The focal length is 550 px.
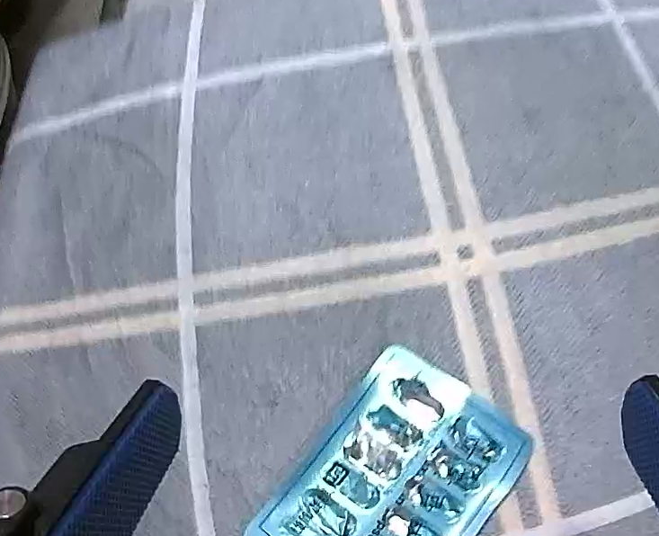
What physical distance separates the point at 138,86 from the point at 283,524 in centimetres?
24.1

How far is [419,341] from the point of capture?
21.7cm

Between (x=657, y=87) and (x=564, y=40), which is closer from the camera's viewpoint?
(x=657, y=87)

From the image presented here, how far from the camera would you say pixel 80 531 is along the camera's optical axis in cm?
7.2

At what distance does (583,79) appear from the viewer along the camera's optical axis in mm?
253

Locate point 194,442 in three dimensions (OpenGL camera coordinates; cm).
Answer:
(-5.6, -7.0, -21.2)

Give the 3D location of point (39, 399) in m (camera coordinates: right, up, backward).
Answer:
(-0.136, -0.062, -0.227)

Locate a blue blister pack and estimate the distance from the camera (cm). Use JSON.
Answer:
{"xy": [390, 491], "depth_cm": 18.8}

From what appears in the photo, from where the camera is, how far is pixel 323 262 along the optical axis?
9.29 inches

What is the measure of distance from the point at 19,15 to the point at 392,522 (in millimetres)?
668

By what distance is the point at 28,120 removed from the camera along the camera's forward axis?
11.79 inches

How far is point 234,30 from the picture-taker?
0.980ft

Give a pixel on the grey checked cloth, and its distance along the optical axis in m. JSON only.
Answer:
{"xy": [312, 147], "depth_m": 0.259}

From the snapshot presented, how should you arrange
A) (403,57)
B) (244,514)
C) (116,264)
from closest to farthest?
(244,514), (116,264), (403,57)

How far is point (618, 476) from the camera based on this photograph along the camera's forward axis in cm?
18.0

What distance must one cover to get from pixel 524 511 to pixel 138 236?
206 mm

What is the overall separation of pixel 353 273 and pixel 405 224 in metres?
0.031

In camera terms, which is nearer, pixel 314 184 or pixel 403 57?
pixel 314 184

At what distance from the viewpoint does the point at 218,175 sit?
26.1 centimetres
